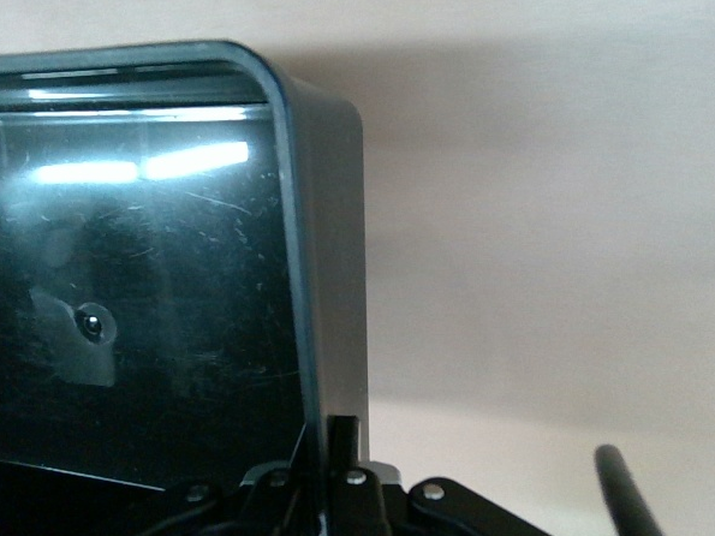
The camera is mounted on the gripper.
the surface at (x=4, y=150) → the surface at (x=214, y=111) length:
12.2 centimetres
camera depth of the surface at (x=12, y=216):
25.3 centimetres
camera depth of the surface at (x=146, y=328):
26.1 centimetres
the surface at (x=12, y=216) / the surface at (x=146, y=328) distance:
9.4 centimetres
the surface at (x=526, y=464) observed depth:
37.3 centimetres
the surface at (x=383, y=183) distance from lens:
29.6 centimetres
d_depth(the surface at (x=425, y=456), the surface at (x=4, y=150)):
15.8 centimetres
the surface at (x=214, y=111) z-depth:
20.8 centimetres
